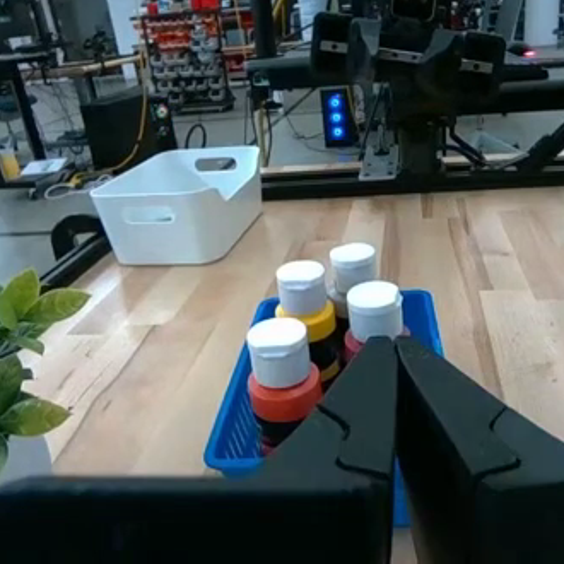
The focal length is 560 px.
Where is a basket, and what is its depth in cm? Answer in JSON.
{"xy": [233, 455], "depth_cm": 27.3}
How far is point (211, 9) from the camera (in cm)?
466.9
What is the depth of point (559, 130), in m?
0.701
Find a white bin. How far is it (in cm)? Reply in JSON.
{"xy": [176, 211], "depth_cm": 55.5}
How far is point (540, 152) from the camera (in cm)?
71.4
